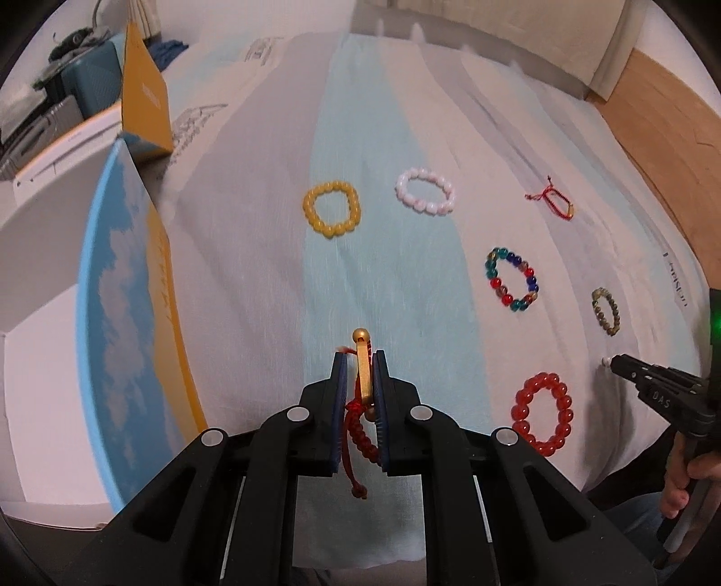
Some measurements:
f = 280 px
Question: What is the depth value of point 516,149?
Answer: 403 mm

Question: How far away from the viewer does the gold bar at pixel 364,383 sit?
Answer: 113 mm

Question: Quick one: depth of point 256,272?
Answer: 214 mm

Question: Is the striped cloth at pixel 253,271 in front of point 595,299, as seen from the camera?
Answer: yes

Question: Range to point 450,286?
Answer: 229 mm

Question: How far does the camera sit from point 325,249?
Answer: 232 mm

